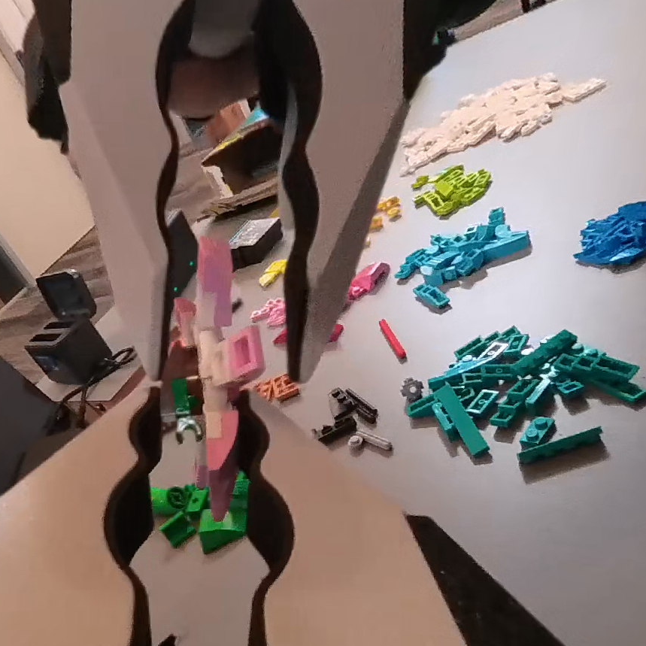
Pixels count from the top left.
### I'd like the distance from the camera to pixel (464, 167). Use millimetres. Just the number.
575

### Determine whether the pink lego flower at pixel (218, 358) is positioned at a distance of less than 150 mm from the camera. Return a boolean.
True

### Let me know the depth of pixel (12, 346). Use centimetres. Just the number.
318.3

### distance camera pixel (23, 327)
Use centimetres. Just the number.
338.7

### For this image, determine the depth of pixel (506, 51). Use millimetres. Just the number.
806

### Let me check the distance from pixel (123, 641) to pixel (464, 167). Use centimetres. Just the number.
54.8

